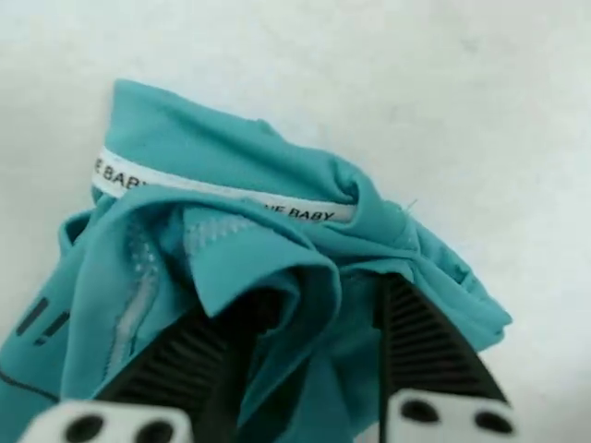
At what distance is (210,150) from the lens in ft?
0.39

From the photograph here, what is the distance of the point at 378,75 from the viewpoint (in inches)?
4.77

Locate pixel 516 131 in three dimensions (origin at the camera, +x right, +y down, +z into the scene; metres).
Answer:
(0.067, -0.028, 0.127)

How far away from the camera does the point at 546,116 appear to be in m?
0.12

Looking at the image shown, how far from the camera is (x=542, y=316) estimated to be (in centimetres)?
15.4

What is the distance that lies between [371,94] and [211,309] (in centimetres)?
7.6

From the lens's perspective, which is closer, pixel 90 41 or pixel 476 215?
pixel 90 41

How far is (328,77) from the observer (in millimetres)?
122

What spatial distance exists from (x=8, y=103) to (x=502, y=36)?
145 mm

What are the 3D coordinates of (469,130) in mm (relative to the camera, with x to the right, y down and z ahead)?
(53, -28, 127)

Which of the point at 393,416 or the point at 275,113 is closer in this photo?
the point at 393,416

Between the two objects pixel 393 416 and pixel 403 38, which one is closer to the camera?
pixel 393 416

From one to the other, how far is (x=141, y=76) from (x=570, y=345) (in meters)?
0.18

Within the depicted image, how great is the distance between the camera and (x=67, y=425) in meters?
0.07

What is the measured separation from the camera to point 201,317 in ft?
0.34

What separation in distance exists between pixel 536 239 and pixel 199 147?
114 millimetres

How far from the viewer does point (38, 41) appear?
119 mm
